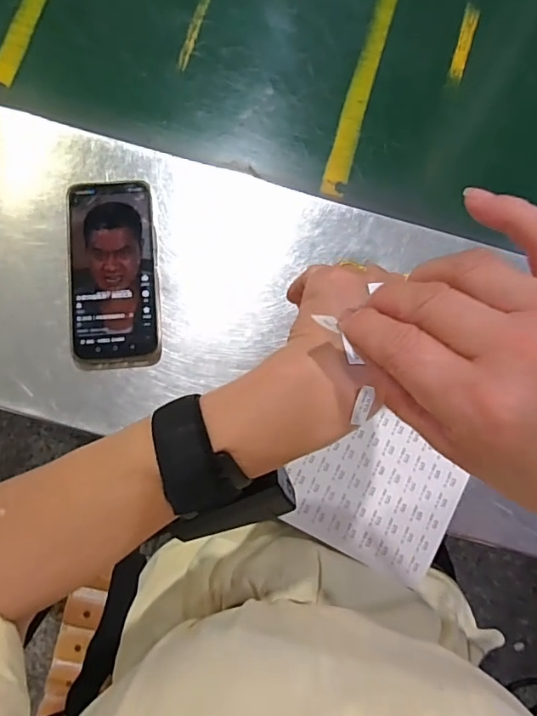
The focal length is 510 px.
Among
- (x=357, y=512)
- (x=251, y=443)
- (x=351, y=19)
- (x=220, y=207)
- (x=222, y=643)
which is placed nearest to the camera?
(x=251, y=443)

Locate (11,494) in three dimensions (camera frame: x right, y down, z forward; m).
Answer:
(-0.121, 0.064, 0.238)

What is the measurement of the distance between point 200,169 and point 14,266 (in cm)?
19.3

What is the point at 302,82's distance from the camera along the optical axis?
1.730 ft

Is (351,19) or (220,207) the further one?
(351,19)

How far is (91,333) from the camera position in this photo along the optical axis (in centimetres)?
43.9

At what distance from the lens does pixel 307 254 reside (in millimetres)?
479

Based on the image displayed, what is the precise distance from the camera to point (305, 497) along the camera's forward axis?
0.431 meters

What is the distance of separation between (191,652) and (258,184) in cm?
40.0

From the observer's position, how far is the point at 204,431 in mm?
238

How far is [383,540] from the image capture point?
0.430 m

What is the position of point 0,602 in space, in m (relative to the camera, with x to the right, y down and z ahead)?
(-0.119, 0.108, 0.224)

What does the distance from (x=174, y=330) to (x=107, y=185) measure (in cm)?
14.5

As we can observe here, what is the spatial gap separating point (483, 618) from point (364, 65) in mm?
1063

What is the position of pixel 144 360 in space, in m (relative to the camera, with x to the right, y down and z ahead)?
(-0.110, 0.002, 0.451)

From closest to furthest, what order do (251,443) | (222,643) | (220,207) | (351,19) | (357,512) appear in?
(251,443), (222,643), (357,512), (220,207), (351,19)

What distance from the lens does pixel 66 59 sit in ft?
1.683

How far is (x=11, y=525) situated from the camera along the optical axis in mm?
232

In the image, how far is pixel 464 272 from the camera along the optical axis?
7.39 inches

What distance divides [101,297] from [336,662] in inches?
13.14

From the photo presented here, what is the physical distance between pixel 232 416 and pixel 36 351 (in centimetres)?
27.7

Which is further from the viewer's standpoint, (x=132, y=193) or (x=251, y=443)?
(x=132, y=193)

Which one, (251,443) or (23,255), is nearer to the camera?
(251,443)
